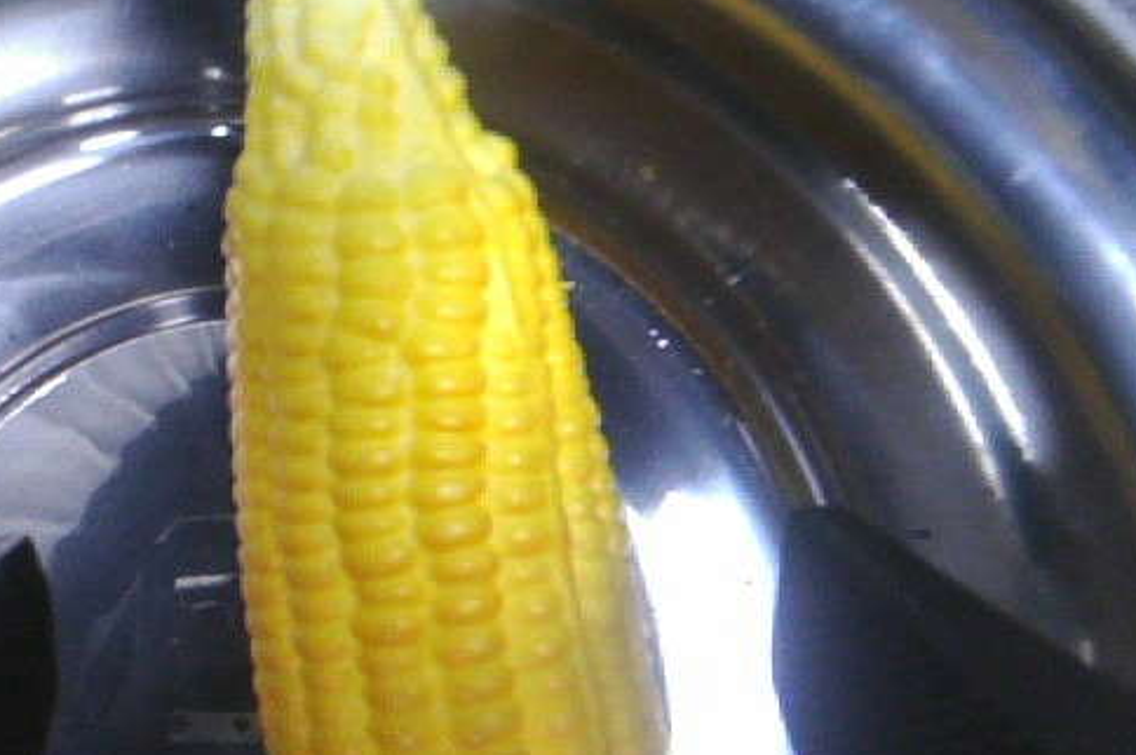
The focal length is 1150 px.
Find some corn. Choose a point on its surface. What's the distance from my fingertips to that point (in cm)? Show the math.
Where the fingertips would meet: pixel (412, 593), depth: about 12.0 cm
Corn: pixel (465, 730), depth: about 10.8 cm
Ahead = object depth - fingertip depth = 10.8 - 12.0 = -1.2 cm
Right of the fingertips: about 0.5 cm
Down from the fingertips: about 0.9 cm
Straight-line distance = sqrt(ahead^2 + right^2 + down^2) = sqrt((-1.2)^2 + 0.5^2 + 0.9^2) = 1.6 cm
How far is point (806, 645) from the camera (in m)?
0.112
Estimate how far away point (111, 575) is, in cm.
15.6
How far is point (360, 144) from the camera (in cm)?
11.5
